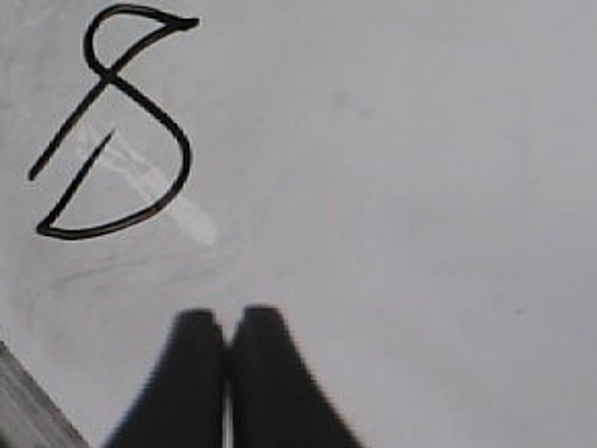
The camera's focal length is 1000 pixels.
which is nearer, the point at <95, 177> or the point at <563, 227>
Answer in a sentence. Of the point at <95, 177> and the point at <563, 227>, the one in front from the camera's view is the point at <563, 227>.
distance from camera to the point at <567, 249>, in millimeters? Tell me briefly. The point at <567, 249> sits 272 millimetres from the camera.
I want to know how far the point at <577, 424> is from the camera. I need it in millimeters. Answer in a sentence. Relative to the camera, the point at <577, 424> sits at a depth of 262 millimetres.
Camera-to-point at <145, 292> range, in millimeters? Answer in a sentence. The range from the camera to the point at <145, 292> is 317 millimetres.
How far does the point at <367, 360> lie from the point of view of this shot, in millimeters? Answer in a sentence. The distance from the camera to the point at <367, 360> is 286 millimetres.
